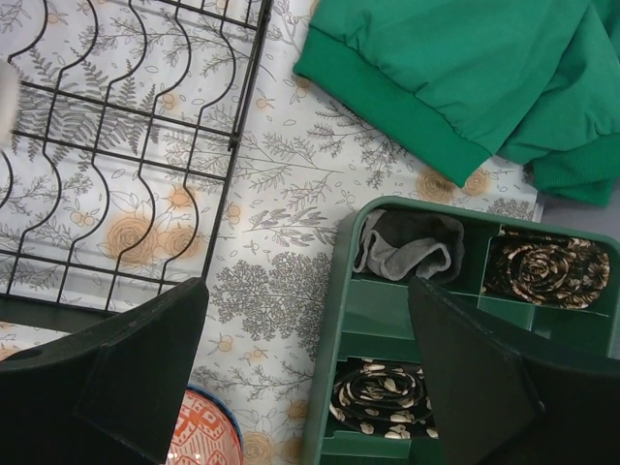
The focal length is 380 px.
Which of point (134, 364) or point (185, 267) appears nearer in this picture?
point (134, 364)

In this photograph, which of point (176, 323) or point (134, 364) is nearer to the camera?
point (134, 364)

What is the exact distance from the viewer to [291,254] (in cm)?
34.5

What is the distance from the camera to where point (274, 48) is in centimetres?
33.2

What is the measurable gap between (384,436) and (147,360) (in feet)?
0.82

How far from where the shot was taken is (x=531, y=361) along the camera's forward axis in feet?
0.22

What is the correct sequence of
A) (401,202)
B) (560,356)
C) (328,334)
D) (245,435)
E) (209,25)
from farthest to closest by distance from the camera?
(245,435), (209,25), (328,334), (401,202), (560,356)

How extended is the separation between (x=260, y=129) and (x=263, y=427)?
272 millimetres

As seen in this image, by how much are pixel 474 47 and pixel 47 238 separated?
1.235ft

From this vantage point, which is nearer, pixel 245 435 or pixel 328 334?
pixel 328 334

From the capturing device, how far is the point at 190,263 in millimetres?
331

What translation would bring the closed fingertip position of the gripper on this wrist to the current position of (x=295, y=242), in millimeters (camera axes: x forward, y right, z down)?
(196, -12, -14)

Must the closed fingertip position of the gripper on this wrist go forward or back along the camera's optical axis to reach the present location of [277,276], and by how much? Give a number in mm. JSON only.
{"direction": "forward", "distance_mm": 195}

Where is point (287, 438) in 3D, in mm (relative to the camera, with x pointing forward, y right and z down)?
(355, -22, 189)

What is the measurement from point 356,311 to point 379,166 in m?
0.14

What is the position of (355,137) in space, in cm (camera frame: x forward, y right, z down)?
(34.9, 4.1, -9.1)

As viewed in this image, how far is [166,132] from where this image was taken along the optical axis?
1.055 ft

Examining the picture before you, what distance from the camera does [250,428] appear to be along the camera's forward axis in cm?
34.8

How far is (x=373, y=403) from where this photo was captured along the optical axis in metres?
0.32

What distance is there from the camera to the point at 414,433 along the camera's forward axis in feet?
0.97

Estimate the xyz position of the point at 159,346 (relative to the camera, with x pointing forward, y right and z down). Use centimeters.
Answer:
(10.3, -4.1, 3.0)

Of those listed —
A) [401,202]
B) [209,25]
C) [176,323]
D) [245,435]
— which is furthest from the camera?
[245,435]

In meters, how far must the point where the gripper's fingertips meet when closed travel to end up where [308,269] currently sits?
0.20

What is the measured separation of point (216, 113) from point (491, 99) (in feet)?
0.77

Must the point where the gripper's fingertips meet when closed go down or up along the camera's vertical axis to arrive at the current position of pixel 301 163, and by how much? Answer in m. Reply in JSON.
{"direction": "up", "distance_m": 0.085}

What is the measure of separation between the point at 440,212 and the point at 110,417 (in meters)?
0.25

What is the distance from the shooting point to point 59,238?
0.31m
